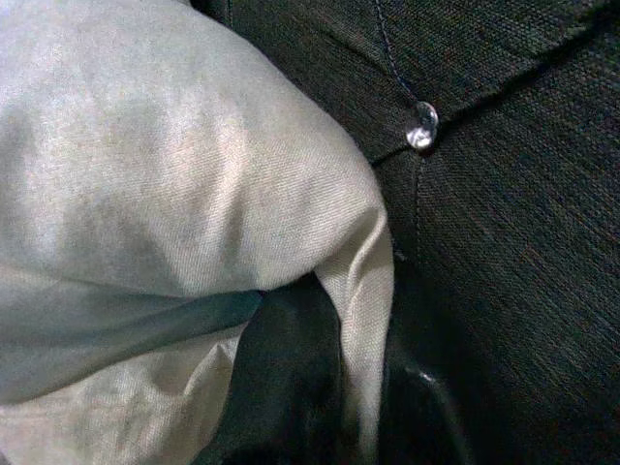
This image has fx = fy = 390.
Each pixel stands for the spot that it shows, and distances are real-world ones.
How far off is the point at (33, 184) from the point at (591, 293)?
approximately 105 millimeters

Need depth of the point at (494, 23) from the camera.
approximately 79 millimeters

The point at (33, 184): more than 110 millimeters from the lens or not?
no

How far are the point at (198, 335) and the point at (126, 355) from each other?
approximately 16 millimeters

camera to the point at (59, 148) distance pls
approximately 64 millimeters

